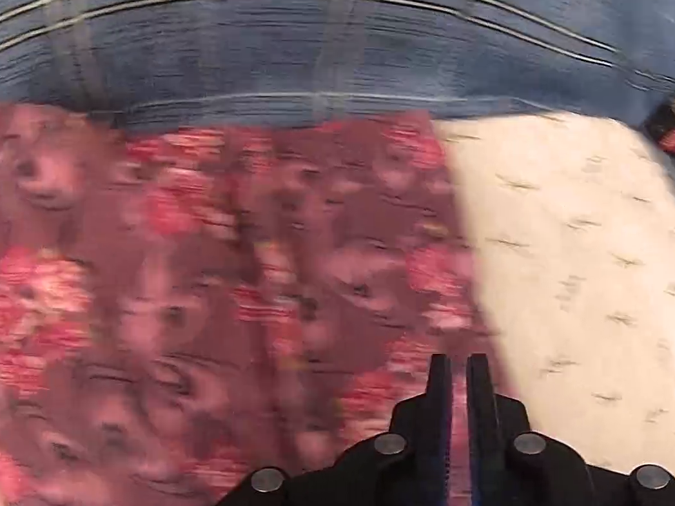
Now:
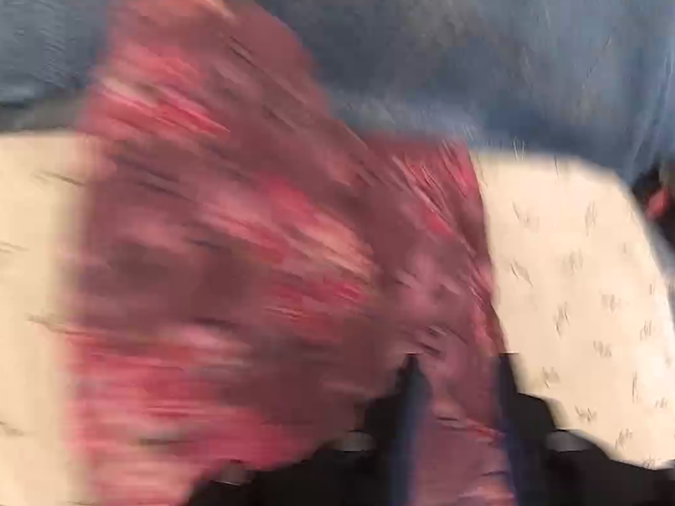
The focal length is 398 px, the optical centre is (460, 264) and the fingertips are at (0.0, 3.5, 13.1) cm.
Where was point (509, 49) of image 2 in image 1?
[461, 2]
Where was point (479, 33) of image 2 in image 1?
out of view
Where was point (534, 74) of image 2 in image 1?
[501, 23]
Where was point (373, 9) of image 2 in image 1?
out of view
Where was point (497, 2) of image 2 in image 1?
out of view
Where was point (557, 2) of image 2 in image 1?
out of view
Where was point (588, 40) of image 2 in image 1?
out of view
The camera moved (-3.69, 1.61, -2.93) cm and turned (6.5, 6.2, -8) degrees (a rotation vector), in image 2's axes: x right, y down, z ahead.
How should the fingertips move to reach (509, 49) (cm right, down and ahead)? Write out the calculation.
In image 1: (461, 2)
Lens distortion: significant, but it mostly cancels in the depth
Without the rotation = (461, 2) rotated by (-6.5, -6.2, 8) degrees = (450, 62)
Disparity in x = 450 - 509 = -59 px
Pixels from centre = 450 - 460 = -10 px
Depth = (focal length * move right - pixels from centre * move ahead) / disparity = (398 * (-3.69) - (-10) * (-2.93)) / (-59) = (-1468.62 - 29.3) / (-59) = -1497.92 / (-59) = 25.4 cm
Right of the camera: about 3.5 cm
Down from the camera: about -15.3 cm
From the fingertips = (right, down, depth) - fingertips = (3.5, -15.3, 25.4) - (0.0, 3.5, 13.1) = (3.5, -18.8, 12.3) cm
Between the fingers? no
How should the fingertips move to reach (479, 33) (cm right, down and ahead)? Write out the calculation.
In image 1: out of view, so can't triangulate
Depth: about 23.5 cm
Right of the camera: about 1.3 cm
Down from the camera: about -15.5 cm
From the fingertips = (right, down, depth) - fingertips = (1.3, -15.5, 23.5) - (0.0, 3.5, 13.1) = (1.3, -19.0, 10.4) cm
Between the fingers? no
